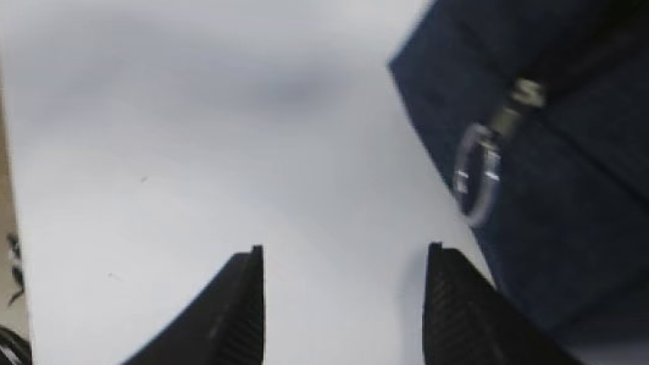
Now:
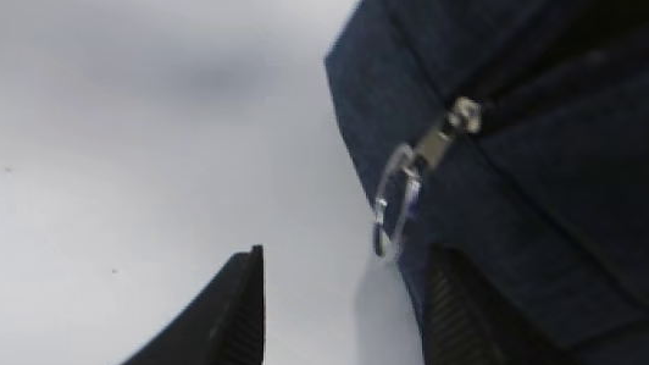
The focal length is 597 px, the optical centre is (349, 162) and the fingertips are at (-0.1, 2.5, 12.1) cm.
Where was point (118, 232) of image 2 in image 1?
[226, 222]
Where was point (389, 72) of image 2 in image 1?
[457, 67]
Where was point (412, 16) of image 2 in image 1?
[477, 21]
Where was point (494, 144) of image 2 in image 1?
[556, 114]
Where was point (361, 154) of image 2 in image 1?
[434, 137]
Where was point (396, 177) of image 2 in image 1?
[472, 150]
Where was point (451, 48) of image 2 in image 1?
[511, 41]
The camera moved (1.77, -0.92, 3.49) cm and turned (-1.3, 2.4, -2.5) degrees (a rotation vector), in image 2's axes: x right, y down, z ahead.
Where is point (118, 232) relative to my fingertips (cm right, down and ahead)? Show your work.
Match in image 1: (226, 222)
Lens distortion: small
Corrected for the turn = (226, 222) rotated by (1.3, -2.4, 2.5) degrees = (198, 203)
Disparity in x = 198 - 118 = 80 px
Pixels from centre = 198 - 349 = -151 px
Depth = (focal length · move right - pixels from centre · move ahead) / disparity = (597 · 1.77 - (-151) · 3.49) / 80 = (1056.69 - (-526.99)) / 80 = 1583.68 / 80 = 19.8 cm
Right of the camera = (x - centre x) · depth / focal length = (118 - 349) · 19.8 / 597 = -7.7 cm
Down from the camera = (y - centre y) · depth / focal length = (232 - 162) · 19.8 / 597 = 2.3 cm
Offset = (right, down, depth) - fingertips = (-7.7, 2.3, 19.8) - (-0.1, 2.5, 12.1) = (-7.6, -0.2, 7.7) cm
Between the fingers? no
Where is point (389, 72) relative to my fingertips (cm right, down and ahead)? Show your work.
Match in image 1: (457, 67)
Lens distortion: small
Corrected for the turn = (457, 67) rotated by (1.3, -2.4, 2.5) degrees = (436, 58)
Disparity in x = 436 - 389 = 47 px
Pixels from centre = 436 - 349 = 87 px
Depth = (focal length · move right - pixels from centre · move ahead) / disparity = (597 · 1.77 - 87 · 3.49) / 47 = (1056.69 - 303.63) / 47 = 753.06 / 47 = 16.0 cm
Right of the camera = (x - centre x) · depth / focal length = (389 - 349) · 16.0 / 597 = 1.1 cm
Down from the camera = (y - centre y) · depth / focal length = (72 - 162) · 16.0 / 597 = -2.4 cm
Offset = (right, down, depth) - fingertips = (1.1, -2.4, 16.0) - (-0.1, 2.5, 12.1) = (1.2, -4.9, 3.9) cm
Between the fingers? no
